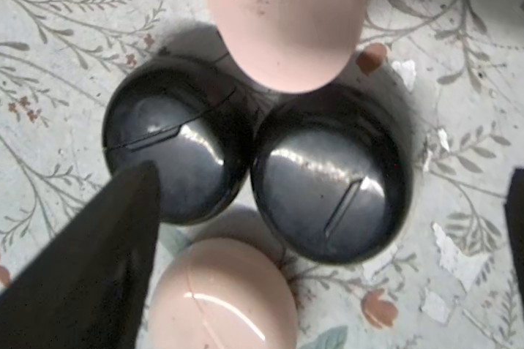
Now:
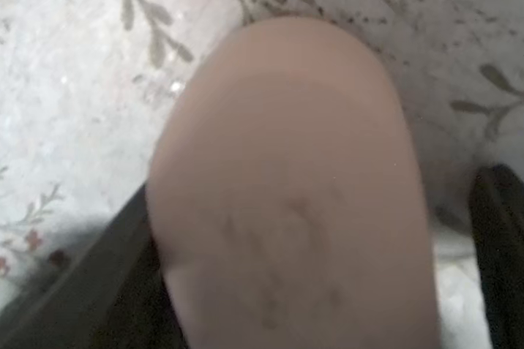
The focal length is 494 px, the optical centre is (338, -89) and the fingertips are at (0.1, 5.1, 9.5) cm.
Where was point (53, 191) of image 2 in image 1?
[159, 6]
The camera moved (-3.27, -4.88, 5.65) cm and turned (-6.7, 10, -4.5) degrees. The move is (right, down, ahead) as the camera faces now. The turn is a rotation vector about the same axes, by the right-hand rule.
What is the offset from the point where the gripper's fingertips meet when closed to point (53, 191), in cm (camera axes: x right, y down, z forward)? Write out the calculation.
Same point in image 1: (159, 6)
Lens distortion: small
With the camera's turn undone = (159, 6) rotated by (6.7, -10, 4.5) degrees = (52, -66)
Parallax in y = -66 − 191 = -257 px
Pixels from centre = -66 − (-89) = 23 px
Depth = (focal length × move down − pixels from centre × move ahead) / parallax = (494 × (-4.88) − 23 × 5.65) / (-257) = (-2410.72 − 129.95) / (-257) = -2540.67 / (-257) = 9.9 cm
Right of the camera ≈ -5.7 cm
Down from the camera ≈ 5.3 cm
Offset = (right, down, depth) − fingertips = (-5.7, 5.3, 9.9) − (0.1, 5.1, 9.5) = (-5.8, 0.2, 0.4) cm
Between the fingers? no
